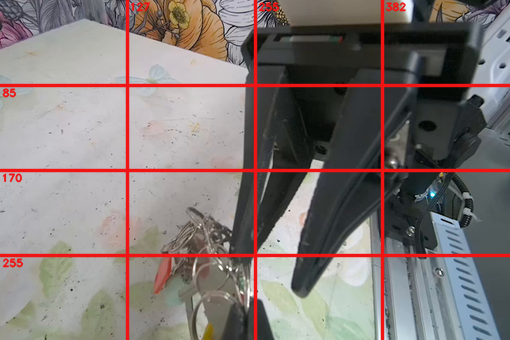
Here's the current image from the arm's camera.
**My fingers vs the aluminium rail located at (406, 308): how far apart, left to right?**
right 17.3 cm

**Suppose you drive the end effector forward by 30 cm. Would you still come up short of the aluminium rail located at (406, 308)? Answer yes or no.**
no

